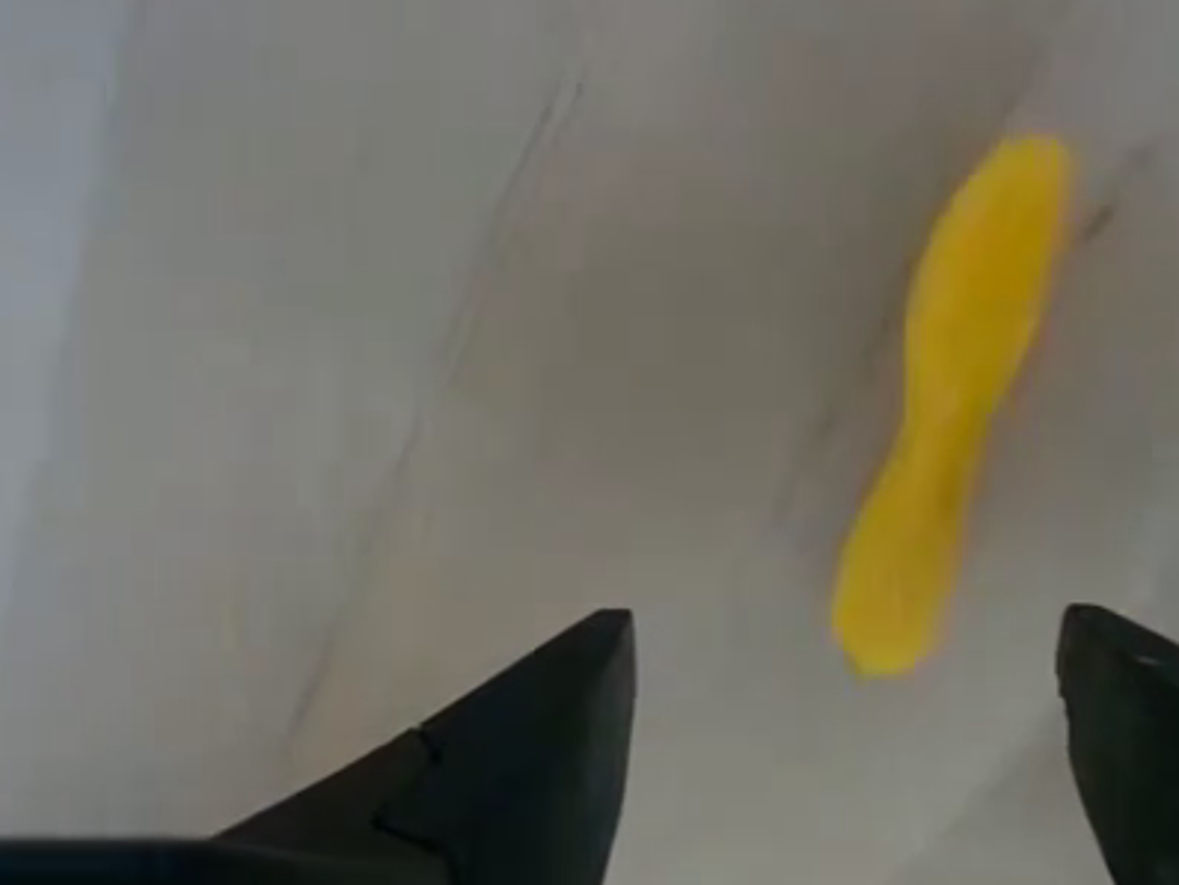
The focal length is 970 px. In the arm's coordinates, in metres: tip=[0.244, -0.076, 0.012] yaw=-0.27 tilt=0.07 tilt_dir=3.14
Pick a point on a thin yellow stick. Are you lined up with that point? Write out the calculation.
Thin yellow stick: at (954, 396)
Spot straight below the gripper: (819, 532)
Gap right in the picture ≈ 0.017 m
Gap up in the picture ≈ 0.022 m
Picture right, in the arm's axes = (cos(yaw), sin(yaw)) = (cos(-0.27), sin(-0.27)) = (0.964, -0.267)
Picture up, in the arm's axes = (-sin(yaw), cos(yaw)) = (0.267, 0.964)
Move = gap right * picture right + gap up * picture up = 0.017 * (0.964, -0.267) + 0.022 * (0.267, 0.964) = (0.022, 0.017) m
New position = tip + move = (0.244, -0.076) + (0.022, 0.017) = (0.266, -0.059) m
Length of the move = sqrt(0.022^2 + 0.017^2) = 0.028 m
Lined up (within 0.02 m)? 0.028 >= 0.02, so no
